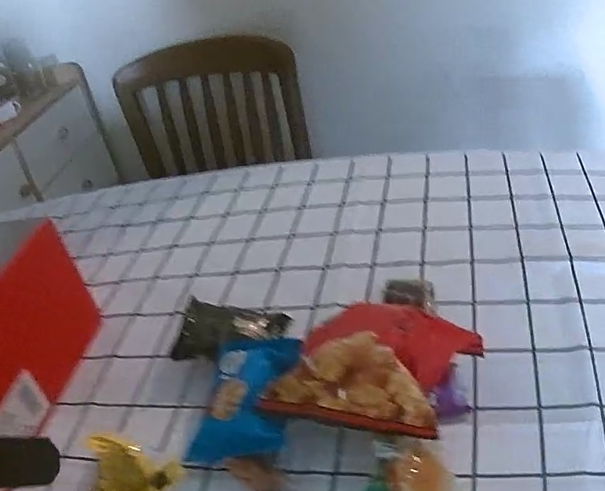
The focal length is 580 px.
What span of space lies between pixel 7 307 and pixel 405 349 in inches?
10.35

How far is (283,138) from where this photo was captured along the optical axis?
119.0 cm

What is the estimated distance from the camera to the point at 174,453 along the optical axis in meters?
0.335

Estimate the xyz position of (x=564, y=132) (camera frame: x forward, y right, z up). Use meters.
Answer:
(1.163, 0.556, 0.266)

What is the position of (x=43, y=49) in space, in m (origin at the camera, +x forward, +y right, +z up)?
(1.232, -0.602, 0.487)

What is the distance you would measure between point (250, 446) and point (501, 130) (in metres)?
1.063

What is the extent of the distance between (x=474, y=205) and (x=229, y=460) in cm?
30.5

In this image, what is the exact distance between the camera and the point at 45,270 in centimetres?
40.1

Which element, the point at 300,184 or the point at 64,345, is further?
the point at 300,184

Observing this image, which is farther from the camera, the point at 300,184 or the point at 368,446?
the point at 300,184

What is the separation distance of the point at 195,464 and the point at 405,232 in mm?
255

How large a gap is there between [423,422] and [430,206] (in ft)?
0.883

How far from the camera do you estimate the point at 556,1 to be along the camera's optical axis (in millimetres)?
1010

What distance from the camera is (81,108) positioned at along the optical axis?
1238mm

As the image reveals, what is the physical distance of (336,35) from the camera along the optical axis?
114.3 centimetres

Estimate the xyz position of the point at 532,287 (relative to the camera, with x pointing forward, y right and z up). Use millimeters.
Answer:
(391, 162, -25)

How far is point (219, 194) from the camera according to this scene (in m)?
0.602

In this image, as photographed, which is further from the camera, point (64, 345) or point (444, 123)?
point (444, 123)

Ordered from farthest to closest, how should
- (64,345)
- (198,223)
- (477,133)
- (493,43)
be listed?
1. (477,133)
2. (493,43)
3. (198,223)
4. (64,345)

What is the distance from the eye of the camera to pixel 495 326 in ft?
1.204

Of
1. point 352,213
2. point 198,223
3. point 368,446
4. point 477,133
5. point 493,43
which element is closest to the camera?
point 368,446

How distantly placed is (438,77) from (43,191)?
823 millimetres

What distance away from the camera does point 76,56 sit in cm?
123.6
